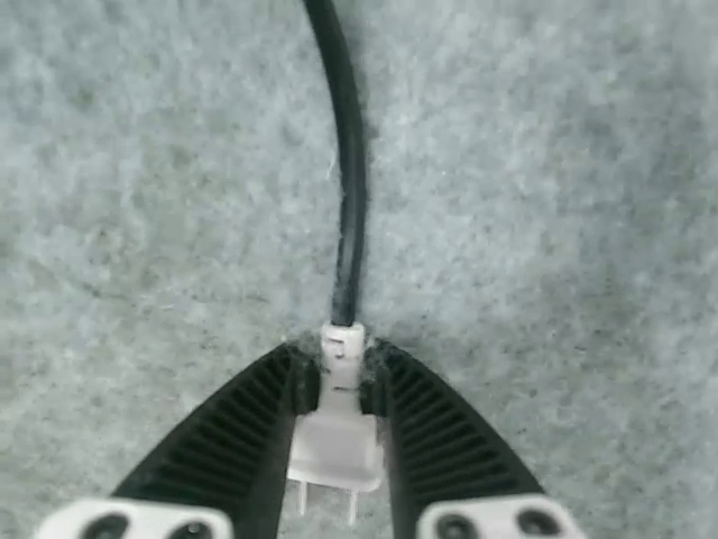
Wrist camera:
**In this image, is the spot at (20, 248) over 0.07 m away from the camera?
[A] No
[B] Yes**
B

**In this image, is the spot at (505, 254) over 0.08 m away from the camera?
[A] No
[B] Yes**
B

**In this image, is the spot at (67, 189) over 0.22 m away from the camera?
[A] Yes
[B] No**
B

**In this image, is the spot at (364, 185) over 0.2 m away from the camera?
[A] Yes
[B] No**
B

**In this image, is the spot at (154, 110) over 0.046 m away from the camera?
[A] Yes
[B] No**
A

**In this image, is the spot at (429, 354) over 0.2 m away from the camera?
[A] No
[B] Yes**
A

